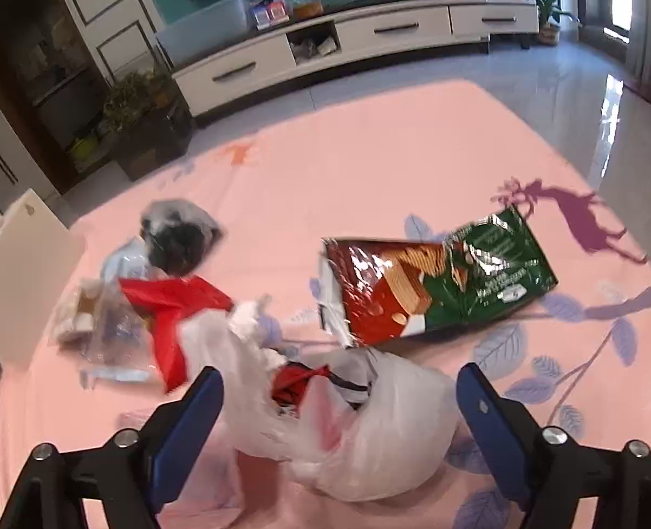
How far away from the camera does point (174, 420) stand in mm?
78

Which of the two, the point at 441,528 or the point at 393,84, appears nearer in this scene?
the point at 441,528

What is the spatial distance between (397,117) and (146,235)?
278 mm

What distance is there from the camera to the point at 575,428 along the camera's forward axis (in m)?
0.12

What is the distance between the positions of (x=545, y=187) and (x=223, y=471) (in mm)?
285

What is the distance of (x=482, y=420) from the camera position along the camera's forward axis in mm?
84

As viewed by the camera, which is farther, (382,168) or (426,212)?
(382,168)

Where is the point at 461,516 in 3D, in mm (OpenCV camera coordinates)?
(62, 117, 113)

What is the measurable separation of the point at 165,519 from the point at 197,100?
183.6 centimetres

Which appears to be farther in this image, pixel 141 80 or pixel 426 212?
pixel 141 80

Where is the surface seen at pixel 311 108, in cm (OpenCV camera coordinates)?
(-7.2, -71.3, 140.5)

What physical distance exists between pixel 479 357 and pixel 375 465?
9.4 centimetres

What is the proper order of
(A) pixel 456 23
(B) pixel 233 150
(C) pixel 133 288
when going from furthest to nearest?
(A) pixel 456 23, (B) pixel 233 150, (C) pixel 133 288

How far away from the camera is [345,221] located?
0.827 feet

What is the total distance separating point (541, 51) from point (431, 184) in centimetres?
210.5

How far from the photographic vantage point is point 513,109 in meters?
1.03

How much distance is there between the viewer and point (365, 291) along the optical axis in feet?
0.49

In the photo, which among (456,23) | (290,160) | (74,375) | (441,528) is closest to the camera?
(441,528)

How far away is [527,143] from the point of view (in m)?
0.26

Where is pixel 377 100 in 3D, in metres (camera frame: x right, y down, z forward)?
(0.062, -0.203, 0.373)

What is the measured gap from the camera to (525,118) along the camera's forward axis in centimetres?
98.3

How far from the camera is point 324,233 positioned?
0.25 m

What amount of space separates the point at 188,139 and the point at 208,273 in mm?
1596
